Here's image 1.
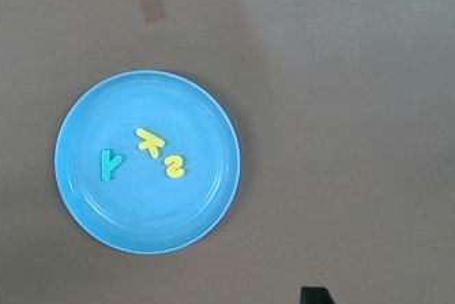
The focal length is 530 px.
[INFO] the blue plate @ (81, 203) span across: 19.9 cm
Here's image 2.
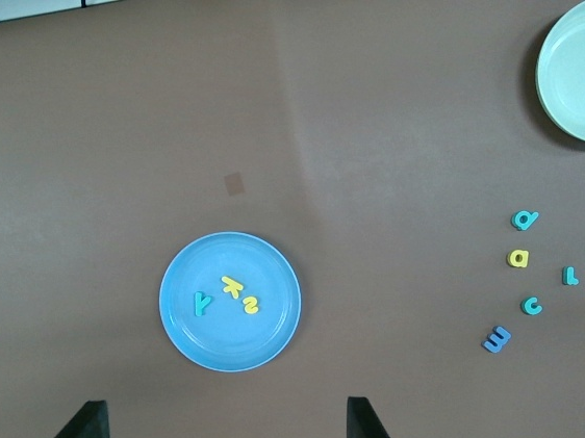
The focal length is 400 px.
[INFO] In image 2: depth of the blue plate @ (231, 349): 58.2 cm
